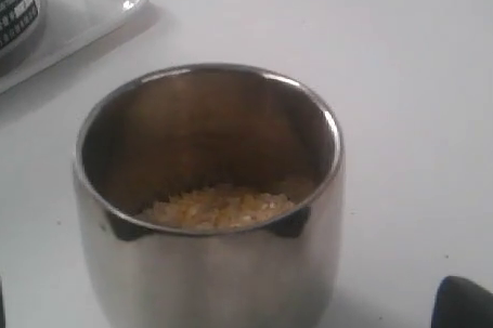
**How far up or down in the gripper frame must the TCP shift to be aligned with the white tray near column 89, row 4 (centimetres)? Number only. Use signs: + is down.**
-4.7

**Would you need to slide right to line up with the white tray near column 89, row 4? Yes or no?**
no

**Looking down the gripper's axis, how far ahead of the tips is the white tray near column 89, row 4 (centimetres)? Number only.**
28.8

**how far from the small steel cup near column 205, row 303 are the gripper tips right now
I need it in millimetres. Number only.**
7

